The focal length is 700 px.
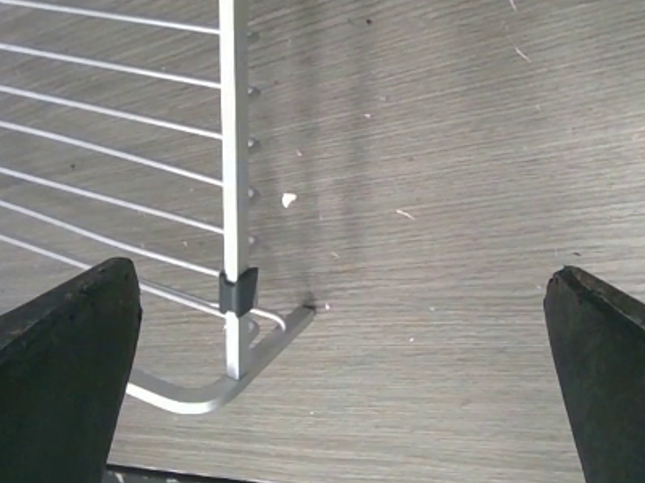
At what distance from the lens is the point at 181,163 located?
39.2 cm

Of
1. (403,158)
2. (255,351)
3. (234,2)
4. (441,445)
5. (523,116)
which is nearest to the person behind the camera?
(234,2)

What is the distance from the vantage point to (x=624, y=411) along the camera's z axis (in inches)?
4.23

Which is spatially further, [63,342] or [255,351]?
[255,351]

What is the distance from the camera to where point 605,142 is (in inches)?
10.89

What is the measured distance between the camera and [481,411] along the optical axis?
0.363m

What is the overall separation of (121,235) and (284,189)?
0.132 metres

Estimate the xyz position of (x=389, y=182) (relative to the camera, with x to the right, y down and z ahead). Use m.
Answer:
(0.032, -0.028, 0.333)

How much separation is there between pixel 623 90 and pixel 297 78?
0.148 metres

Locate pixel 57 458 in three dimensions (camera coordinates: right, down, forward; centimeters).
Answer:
(-4.1, 3.3, 11.1)

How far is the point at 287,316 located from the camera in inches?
15.01

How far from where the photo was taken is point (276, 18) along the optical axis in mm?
325

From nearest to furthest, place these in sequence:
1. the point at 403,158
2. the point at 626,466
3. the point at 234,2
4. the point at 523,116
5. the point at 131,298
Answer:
the point at 626,466, the point at 131,298, the point at 234,2, the point at 523,116, the point at 403,158

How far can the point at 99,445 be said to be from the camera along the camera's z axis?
0.428 feet

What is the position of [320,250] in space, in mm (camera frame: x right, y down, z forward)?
(-1, 4, 370)

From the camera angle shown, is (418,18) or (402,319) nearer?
(418,18)

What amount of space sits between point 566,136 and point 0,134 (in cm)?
35.5

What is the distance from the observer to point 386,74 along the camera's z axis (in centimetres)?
31.0

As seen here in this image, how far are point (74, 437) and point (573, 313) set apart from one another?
9.1 centimetres

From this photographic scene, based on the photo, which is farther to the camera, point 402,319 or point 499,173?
point 402,319

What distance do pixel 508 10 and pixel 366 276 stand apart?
0.152 meters

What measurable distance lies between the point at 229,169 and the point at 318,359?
0.157m

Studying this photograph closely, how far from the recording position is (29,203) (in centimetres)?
47.0
